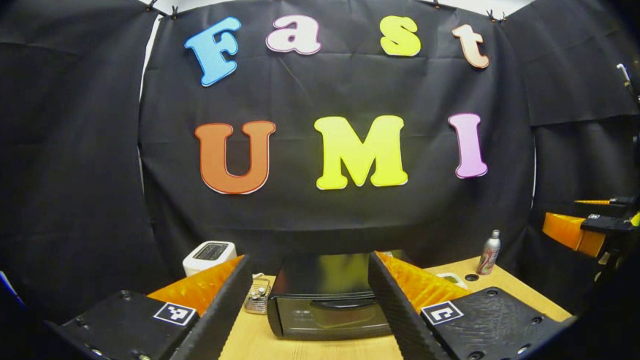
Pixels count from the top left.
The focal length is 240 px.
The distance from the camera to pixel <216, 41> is 781 millimeters.
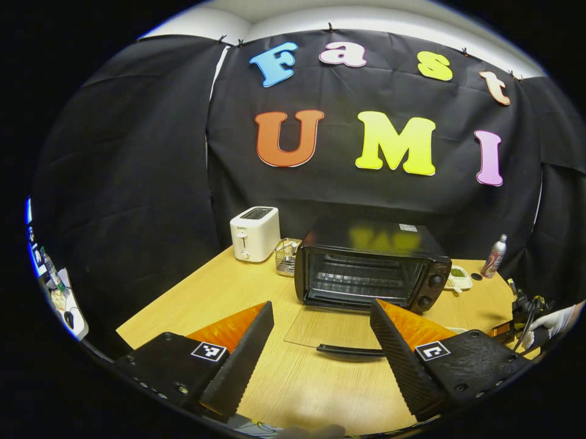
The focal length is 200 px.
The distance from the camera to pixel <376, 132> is 681 millimeters.
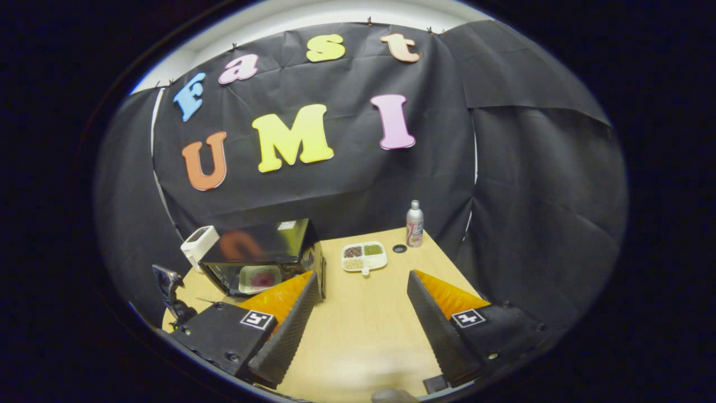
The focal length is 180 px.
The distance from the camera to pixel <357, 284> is 488 millimeters.
